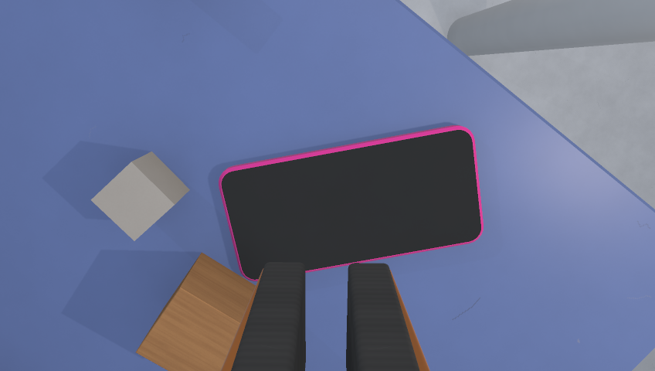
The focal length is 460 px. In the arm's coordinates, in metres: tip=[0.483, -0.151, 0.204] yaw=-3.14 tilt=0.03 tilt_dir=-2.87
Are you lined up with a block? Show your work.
Block: pixel (198, 319)
Where the gripper would land: (319, 162)
Gap right in the image: about -0.064 m
Gap up in the image: about -0.078 m
Image right, in the arm's axes = (cos(yaw), sin(yaw)) = (cos(-3.14), sin(-3.14)) = (-1.000, -0.002)
Image up, in the arm's axes = (-sin(yaw), cos(yaw)) = (0.002, -1.000)
Move = gap right * image right + gap up * image up = -0.064 * (-1.000, -0.002) + (-0.078) * (0.002, -1.000) = (0.064, 0.078) m
Target = tip + move = (0.483, -0.151) + (0.064, 0.078) = (0.547, -0.073) m
Distance to move = sqrt(0.064^2 + 0.078^2) = 0.101 m
Lined up (within 0.02 m)? 0.101 >= 0.02, so no
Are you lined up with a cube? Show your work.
Cube: pixel (140, 195)
Where the gripper would land: (319, 162)
Gap right in the image: about -0.095 m
Gap up in the image: about -0.014 m
Image right, in the arm's axes = (cos(yaw), sin(yaw)) = (cos(-3.14), sin(-3.14)) = (-1.000, -0.002)
Image up, in the arm's axes = (-sin(yaw), cos(yaw)) = (0.002, -1.000)
Move = gap right * image right + gap up * image up = -0.095 * (-1.000, -0.002) + (-0.014) * (0.002, -1.000) = (0.095, 0.014) m
Target = tip + move = (0.483, -0.151) + (0.095, 0.014) = (0.578, -0.137) m
Distance to move = sqrt(0.095^2 + 0.014^2) = 0.096 m
Lined up (within 0.02 m)? 0.096 >= 0.02, so no
